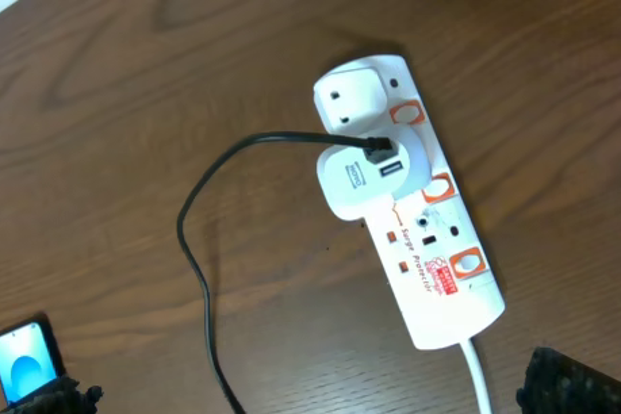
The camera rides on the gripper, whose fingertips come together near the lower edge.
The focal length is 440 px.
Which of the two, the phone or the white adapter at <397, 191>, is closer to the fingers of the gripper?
the white adapter
